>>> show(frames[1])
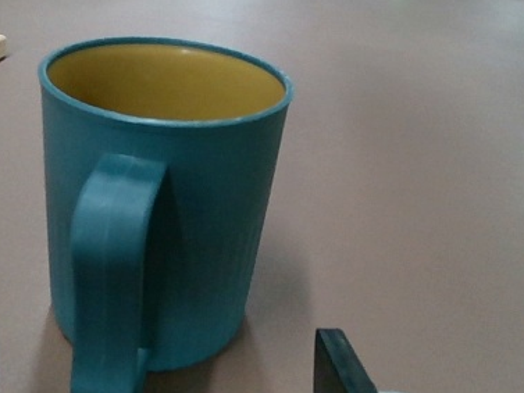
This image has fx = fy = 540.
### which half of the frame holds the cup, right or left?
left

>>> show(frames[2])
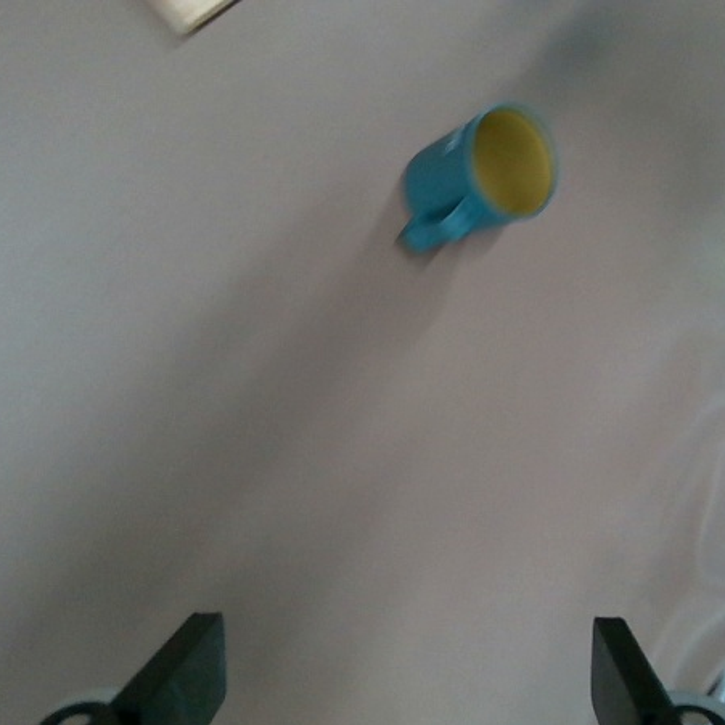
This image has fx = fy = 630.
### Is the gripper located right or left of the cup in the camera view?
left

